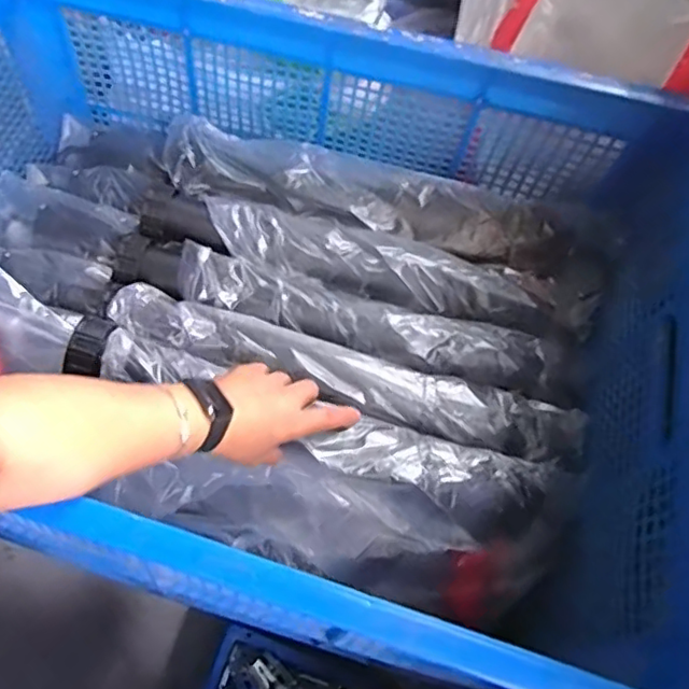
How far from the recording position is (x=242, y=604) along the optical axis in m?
0.58

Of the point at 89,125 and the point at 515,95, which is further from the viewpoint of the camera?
the point at 89,125

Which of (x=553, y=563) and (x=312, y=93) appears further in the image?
(x=312, y=93)

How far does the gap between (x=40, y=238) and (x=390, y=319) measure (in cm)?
43.0

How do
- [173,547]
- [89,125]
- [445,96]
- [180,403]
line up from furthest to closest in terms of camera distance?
1. [89,125]
2. [445,96]
3. [180,403]
4. [173,547]

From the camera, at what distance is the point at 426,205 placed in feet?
2.48

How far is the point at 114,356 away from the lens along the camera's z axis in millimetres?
573

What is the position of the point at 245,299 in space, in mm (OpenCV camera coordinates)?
(-113, -49, 684)

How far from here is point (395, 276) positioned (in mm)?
704

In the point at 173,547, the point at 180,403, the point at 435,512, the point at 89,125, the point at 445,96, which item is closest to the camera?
the point at 173,547

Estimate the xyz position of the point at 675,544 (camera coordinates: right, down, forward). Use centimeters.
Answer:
(24.0, 14.9, 51.6)

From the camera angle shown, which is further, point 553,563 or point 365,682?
point 365,682

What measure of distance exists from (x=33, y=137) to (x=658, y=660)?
87.5 cm

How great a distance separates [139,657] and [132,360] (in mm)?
454

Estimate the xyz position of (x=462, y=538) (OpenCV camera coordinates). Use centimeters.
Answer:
(10.4, 18.4, 62.6)

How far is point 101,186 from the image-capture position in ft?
2.56

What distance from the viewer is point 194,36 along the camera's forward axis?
71.1 cm

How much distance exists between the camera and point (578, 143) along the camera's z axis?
0.73 meters

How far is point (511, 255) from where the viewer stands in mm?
763

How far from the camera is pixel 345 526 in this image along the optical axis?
0.63 m

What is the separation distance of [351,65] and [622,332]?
1.322 feet

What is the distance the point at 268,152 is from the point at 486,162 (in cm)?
25.8

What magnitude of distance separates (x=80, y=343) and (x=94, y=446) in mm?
202
